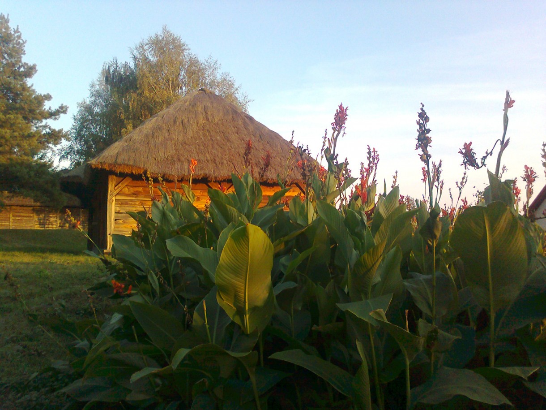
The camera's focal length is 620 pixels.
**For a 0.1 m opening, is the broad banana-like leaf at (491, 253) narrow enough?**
no

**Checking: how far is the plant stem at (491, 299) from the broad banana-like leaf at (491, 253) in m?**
The distance is about 0.18 m.

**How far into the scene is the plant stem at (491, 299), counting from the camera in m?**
That's 2.41 m.

